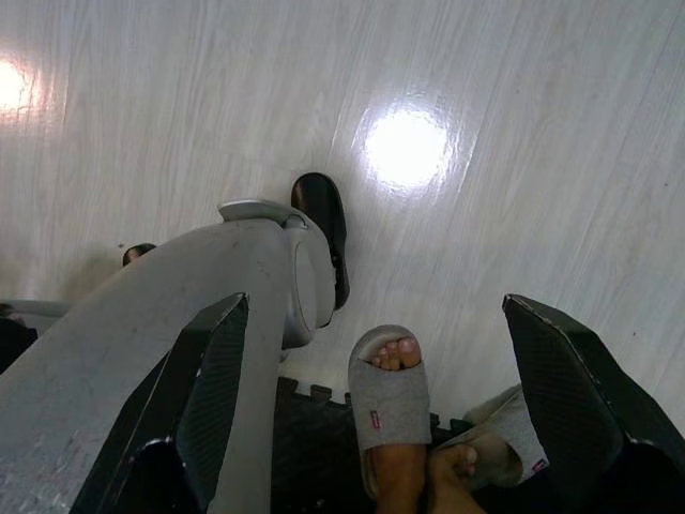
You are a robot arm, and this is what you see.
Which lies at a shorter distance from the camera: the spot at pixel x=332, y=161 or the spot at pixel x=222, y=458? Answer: The spot at pixel x=222, y=458 is closest.
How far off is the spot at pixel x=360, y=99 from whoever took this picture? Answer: 61.7 cm, roughly.
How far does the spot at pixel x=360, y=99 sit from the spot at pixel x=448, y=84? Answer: roughly 12.6 cm
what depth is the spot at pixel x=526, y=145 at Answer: It's about 62.7 cm away.
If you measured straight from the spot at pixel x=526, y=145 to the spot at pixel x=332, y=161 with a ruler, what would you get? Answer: It comes to 28.3 cm.
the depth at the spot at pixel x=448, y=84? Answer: It's roughly 60.7 cm from the lens.
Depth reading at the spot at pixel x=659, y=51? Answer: 57.8 cm.
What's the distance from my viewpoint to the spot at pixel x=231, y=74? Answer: 61.3 cm from the camera.
